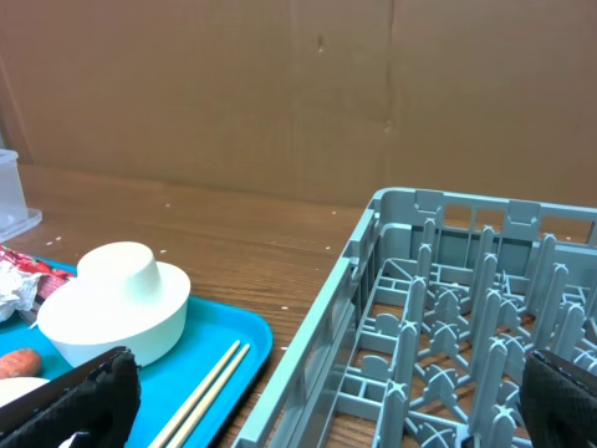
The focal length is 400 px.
nearer the camera, point (x=336, y=401) or point (x=527, y=112) = point (x=336, y=401)
farthest of point (x=205, y=214) and point (x=591, y=106) = point (x=205, y=214)
closer one (point (x=542, y=138), point (x=447, y=386)) = point (x=447, y=386)
point (x=113, y=326) depth = 327 mm
range point (x=542, y=138) to point (x=591, y=106) = 63 mm
